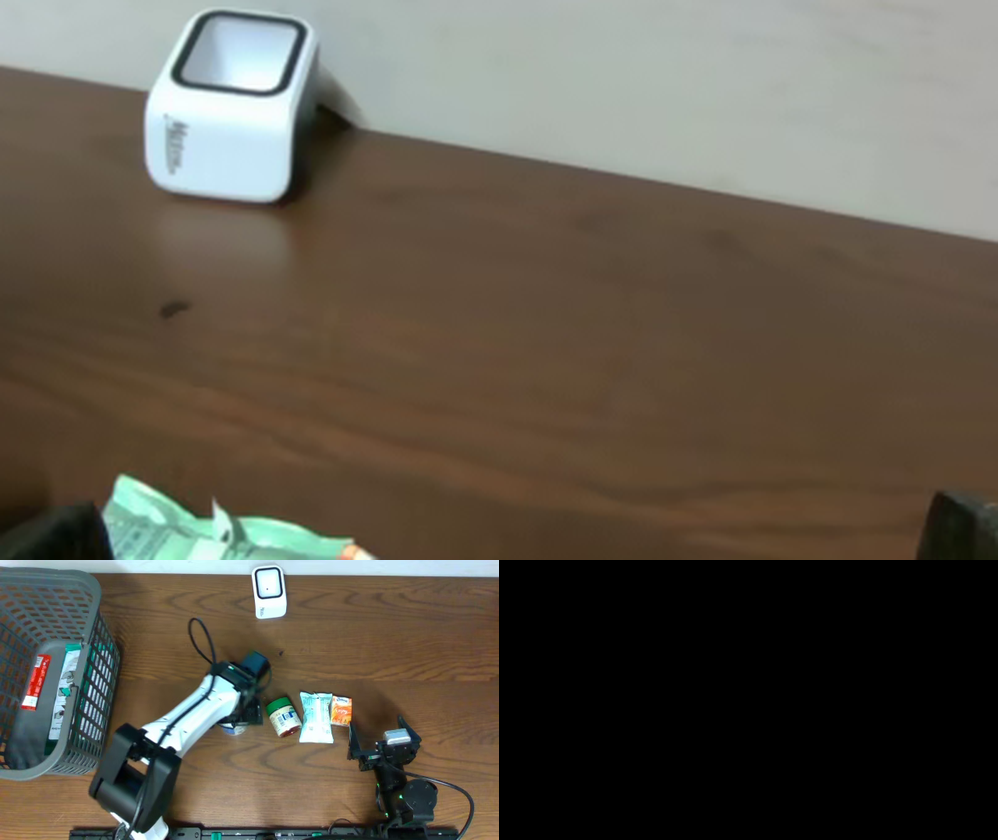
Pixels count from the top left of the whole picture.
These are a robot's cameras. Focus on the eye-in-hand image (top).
depth margin the spot at pixel (x=910, y=134) over the spot at pixel (x=863, y=341) (m): 0.100
d(the scanner at (x=231, y=102), the spot at pixel (x=349, y=282)) (m): 0.134
the spot at pixel (x=969, y=306) vs the spot at pixel (x=362, y=381) depth delta (m): 0.133
nearer item, the scanner at (x=231, y=102) vs the spot at pixel (x=485, y=178): scanner at (x=231, y=102)
camera depth of the spot at pixel (x=349, y=282) (m): 0.436
